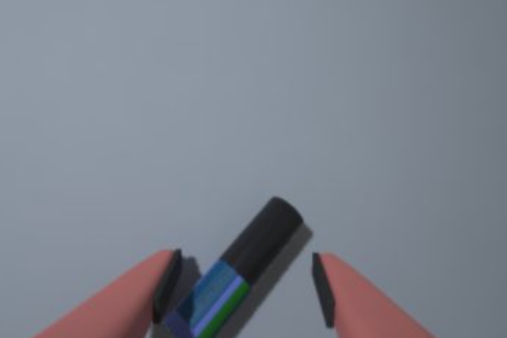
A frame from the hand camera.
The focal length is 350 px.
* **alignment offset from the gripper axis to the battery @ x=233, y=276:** 0.5 cm left; 0.3 cm down
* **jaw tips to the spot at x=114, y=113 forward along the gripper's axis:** 2.0 cm
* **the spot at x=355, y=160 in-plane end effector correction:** 5.6 cm right; 2.9 cm up
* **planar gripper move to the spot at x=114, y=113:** 5.7 cm left; 5.6 cm up
